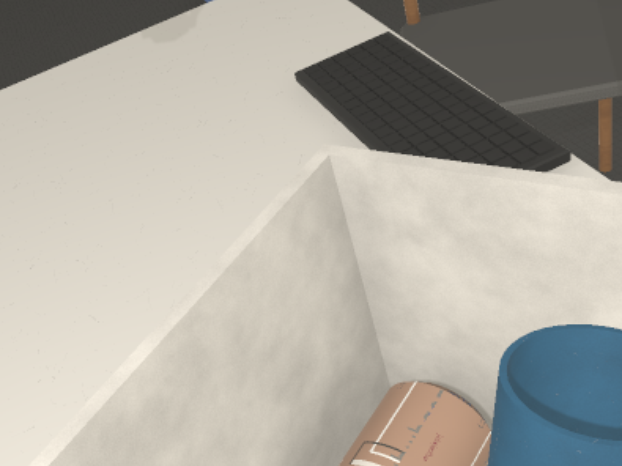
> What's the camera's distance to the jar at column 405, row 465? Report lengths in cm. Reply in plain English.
That's 46.7 centimeters.
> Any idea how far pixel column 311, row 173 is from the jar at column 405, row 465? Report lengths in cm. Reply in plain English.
I'd say 17.3 centimeters.
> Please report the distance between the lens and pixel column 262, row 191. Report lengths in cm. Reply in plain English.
86.5 centimeters or so.
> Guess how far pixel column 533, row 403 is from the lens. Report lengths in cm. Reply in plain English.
I'd estimate 36.8 centimeters.
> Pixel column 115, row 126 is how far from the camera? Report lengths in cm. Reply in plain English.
It's about 106.5 centimeters away.
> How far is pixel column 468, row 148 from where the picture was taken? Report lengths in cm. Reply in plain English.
80.4 centimeters from the camera.
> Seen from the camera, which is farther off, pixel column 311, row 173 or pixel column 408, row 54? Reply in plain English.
That would be pixel column 408, row 54.
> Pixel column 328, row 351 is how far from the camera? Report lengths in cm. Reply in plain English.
Somewhere near 50.7 centimeters.
